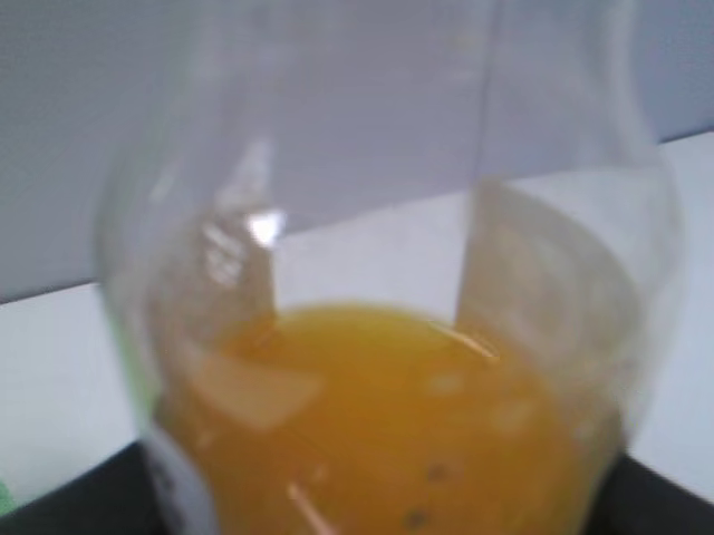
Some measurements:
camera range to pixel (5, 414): 21.6 cm.
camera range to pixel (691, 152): 53.5 cm.
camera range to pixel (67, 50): 22.4 cm.
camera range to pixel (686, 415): 22.6 cm.
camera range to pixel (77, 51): 22.6 cm.
